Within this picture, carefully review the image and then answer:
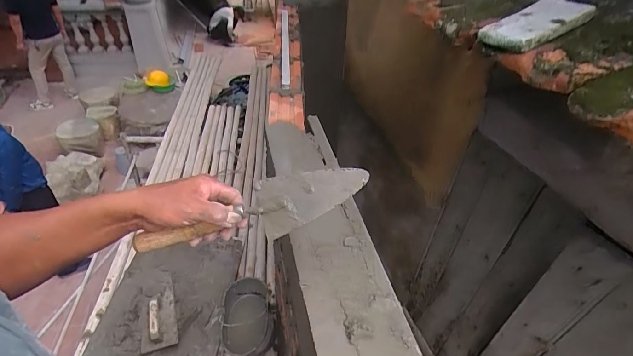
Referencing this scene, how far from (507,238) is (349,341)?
892mm

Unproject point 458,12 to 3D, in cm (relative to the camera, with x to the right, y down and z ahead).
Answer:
(35.1, -41.0, 89.4)

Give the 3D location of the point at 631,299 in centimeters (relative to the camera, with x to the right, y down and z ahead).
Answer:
(73.7, 28.4, 84.6)

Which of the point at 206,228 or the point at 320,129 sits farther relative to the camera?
the point at 320,129

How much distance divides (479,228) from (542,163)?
323mm

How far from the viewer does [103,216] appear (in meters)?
0.411

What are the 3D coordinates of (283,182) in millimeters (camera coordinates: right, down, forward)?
(-47, 6, 511)

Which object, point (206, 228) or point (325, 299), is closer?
point (206, 228)

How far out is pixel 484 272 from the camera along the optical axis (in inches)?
51.33

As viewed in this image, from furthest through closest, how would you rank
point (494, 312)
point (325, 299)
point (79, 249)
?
point (494, 312), point (325, 299), point (79, 249)

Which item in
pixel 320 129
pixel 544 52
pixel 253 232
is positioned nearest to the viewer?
pixel 544 52

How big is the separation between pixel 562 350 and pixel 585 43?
842mm

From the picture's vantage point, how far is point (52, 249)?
395 mm

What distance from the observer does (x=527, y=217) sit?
107.6 centimetres

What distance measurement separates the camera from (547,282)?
101.3 cm

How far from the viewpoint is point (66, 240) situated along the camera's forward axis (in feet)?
1.318

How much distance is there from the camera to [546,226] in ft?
3.404

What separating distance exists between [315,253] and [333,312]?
0.104 m

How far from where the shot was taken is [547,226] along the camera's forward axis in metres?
1.032

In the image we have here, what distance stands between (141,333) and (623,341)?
58.69 inches

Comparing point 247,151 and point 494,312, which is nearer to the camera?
point 494,312

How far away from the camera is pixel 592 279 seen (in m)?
0.906

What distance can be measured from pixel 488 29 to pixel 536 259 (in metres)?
0.737
